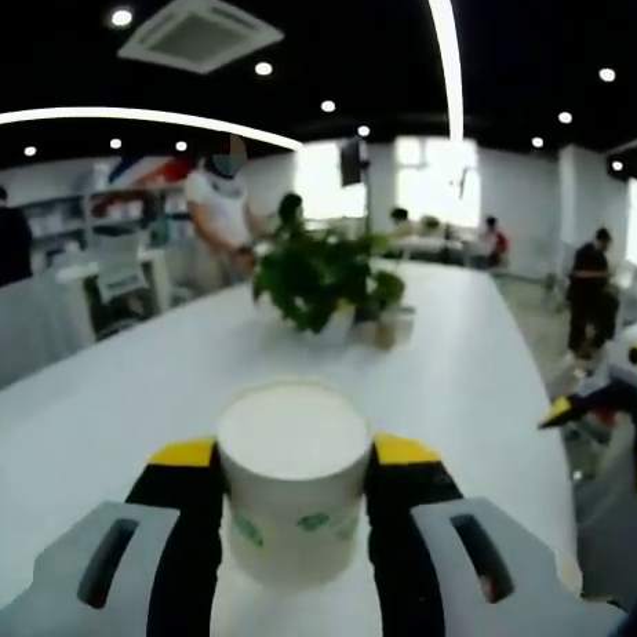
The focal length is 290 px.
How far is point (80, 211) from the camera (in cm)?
373.7
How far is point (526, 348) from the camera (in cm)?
63.1
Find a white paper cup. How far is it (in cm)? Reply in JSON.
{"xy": [295, 443], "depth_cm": 8.4}
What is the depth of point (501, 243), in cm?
363.8
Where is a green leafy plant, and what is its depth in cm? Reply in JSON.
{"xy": [316, 275], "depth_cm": 60.8}
